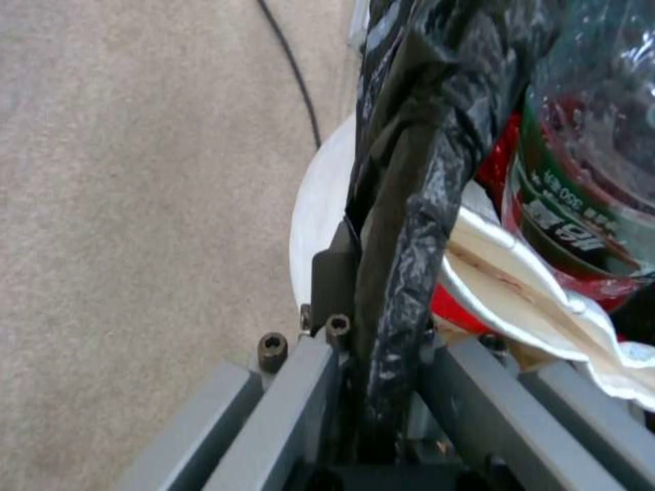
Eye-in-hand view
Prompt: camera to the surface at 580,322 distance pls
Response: about 12.1 cm

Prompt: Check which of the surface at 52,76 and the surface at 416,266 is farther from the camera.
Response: the surface at 52,76

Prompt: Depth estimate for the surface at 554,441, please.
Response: about 6.3 cm

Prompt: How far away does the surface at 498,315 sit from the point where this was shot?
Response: about 12.3 cm

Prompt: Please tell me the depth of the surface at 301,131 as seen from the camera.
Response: about 46.4 cm

